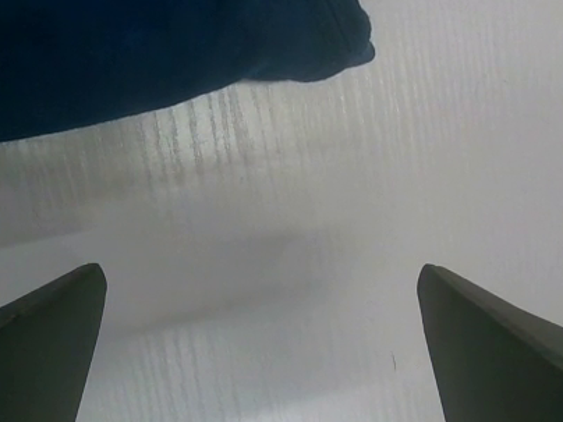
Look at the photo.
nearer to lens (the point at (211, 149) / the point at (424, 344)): the point at (211, 149)
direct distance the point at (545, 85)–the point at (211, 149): 131 mm
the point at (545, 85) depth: 210 mm
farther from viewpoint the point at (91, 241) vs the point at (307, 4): the point at (91, 241)
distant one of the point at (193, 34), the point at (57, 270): the point at (57, 270)
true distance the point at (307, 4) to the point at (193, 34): 30 mm
